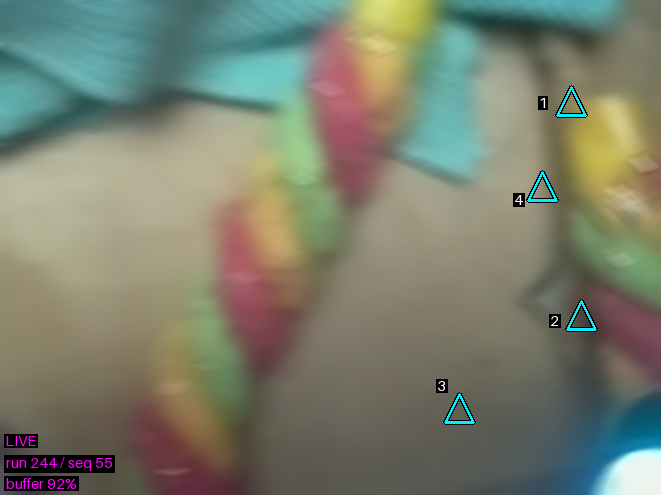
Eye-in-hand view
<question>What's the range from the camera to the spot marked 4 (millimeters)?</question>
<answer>134 mm</answer>
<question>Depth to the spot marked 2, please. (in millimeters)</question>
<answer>134 mm</answer>
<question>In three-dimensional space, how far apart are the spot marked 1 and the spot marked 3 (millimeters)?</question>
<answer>53 mm</answer>
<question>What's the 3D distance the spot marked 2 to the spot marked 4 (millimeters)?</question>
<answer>22 mm</answer>
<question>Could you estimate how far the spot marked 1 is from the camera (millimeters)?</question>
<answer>132 mm</answer>
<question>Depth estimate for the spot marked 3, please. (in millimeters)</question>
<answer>136 mm</answer>
